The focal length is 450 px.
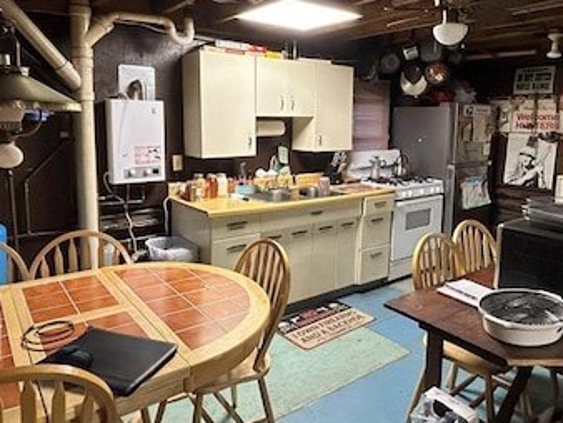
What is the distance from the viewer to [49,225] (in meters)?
3.15

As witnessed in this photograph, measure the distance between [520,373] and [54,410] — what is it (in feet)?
5.64

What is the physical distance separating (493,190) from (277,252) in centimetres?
374

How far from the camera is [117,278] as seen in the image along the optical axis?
2.14 m

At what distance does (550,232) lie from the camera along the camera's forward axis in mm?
1927

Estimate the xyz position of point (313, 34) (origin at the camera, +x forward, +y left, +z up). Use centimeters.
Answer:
(391, -30, 162)

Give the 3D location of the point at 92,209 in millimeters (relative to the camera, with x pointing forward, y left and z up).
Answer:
(3018, 1253, 32)

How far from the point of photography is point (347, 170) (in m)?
4.36

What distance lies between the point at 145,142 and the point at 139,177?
0.25 meters

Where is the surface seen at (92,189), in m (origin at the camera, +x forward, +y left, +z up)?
(2.99, 1.24, 0.16)

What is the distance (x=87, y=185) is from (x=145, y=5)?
1.29 metres

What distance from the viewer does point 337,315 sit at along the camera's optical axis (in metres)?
3.50

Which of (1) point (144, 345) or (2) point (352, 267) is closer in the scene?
(1) point (144, 345)

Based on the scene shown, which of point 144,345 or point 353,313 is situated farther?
point 353,313

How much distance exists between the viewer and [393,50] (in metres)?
4.22

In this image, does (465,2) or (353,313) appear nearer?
(465,2)

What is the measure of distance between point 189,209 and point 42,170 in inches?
39.5

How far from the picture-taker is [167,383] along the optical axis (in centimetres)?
140

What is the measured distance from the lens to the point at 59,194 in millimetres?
3139

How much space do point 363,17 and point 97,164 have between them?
220 cm

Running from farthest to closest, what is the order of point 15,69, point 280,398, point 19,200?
point 19,200, point 280,398, point 15,69

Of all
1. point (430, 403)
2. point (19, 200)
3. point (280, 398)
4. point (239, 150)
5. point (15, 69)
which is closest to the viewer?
point (15, 69)

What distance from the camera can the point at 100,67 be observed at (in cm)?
313
